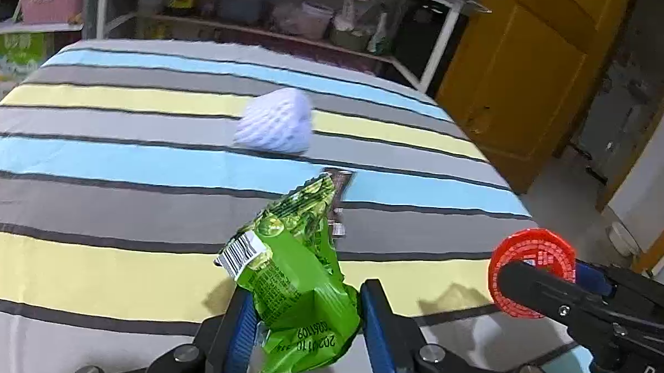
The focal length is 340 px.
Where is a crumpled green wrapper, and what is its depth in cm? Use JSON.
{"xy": [294, 276], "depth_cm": 10.9}
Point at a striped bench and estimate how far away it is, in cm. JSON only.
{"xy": [66, 256], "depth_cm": 15.3}
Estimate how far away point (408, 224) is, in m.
0.260
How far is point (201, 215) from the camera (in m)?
0.209
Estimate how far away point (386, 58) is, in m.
1.204
